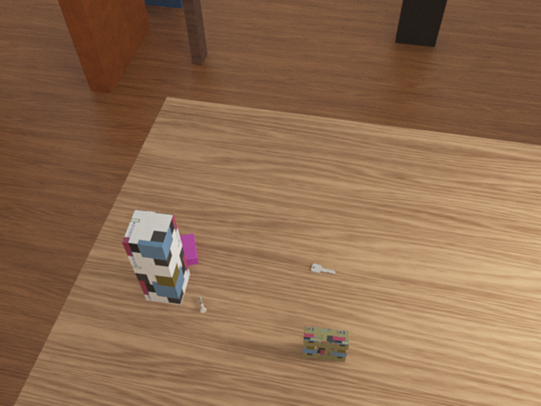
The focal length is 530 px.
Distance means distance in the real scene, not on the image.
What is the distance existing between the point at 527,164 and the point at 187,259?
83.6 cm

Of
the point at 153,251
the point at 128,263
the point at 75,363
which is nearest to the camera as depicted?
the point at 153,251

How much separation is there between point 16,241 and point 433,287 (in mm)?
1775

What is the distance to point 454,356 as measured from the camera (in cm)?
98.4

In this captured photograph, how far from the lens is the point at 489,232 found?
3.788 ft

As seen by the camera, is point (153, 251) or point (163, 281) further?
point (163, 281)

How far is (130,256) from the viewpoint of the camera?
36.84 inches

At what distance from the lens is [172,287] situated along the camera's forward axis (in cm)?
100.7

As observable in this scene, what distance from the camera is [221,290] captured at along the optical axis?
1.08m

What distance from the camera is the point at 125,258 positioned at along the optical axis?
1130 mm

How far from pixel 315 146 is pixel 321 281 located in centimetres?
38.2

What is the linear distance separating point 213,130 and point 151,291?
0.50m

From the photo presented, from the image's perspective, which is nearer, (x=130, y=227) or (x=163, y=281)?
(x=130, y=227)

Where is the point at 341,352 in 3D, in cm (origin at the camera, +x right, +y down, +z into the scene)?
(12.7, 26.8, 95.1)

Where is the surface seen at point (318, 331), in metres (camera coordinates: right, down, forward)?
(0.084, 0.227, 0.934)

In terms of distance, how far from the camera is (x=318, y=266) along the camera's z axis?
1.11 metres

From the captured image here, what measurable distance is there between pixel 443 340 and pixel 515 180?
46.5cm

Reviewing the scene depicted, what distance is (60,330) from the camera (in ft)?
3.38

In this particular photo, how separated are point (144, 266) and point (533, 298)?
2.497ft

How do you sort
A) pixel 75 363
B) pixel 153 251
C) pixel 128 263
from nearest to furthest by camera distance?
1. pixel 153 251
2. pixel 75 363
3. pixel 128 263

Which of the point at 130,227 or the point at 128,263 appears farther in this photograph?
the point at 128,263

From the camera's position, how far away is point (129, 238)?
90.7 centimetres

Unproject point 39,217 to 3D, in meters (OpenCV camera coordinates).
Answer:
(-0.987, 0.062, 2.268)
